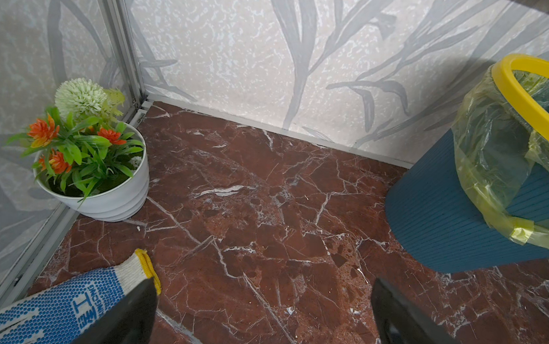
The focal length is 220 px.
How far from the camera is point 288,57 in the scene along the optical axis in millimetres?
467

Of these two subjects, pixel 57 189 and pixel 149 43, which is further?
pixel 149 43

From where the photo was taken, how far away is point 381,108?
54.1 cm

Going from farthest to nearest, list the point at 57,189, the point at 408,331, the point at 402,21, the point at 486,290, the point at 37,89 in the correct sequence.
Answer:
the point at 486,290 → the point at 402,21 → the point at 37,89 → the point at 57,189 → the point at 408,331

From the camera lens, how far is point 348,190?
0.525 m

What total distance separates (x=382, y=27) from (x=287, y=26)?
0.176m

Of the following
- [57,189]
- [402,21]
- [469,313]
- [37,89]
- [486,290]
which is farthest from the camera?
[486,290]

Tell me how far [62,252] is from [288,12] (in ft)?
1.723

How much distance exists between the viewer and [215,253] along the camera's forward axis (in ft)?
1.246

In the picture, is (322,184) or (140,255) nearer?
(140,255)

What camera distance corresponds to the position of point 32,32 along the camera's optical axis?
0.941ft

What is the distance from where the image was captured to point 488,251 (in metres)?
0.365

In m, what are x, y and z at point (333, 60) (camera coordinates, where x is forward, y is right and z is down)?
(0.464, 0.122, -0.218)

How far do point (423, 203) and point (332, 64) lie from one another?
1.014 feet

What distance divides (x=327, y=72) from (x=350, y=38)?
0.239ft

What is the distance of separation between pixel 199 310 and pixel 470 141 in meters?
0.456

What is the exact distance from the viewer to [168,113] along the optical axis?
1.692 feet

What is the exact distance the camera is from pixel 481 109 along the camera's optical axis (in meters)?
0.318

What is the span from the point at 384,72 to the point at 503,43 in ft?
0.636

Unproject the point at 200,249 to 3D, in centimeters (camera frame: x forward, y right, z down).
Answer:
(37.6, -12.7, 12.3)

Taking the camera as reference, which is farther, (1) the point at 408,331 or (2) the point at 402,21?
(2) the point at 402,21

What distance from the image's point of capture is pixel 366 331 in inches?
14.82

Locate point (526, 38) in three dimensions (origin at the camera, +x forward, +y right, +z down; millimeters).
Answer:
(410, 444, -221)
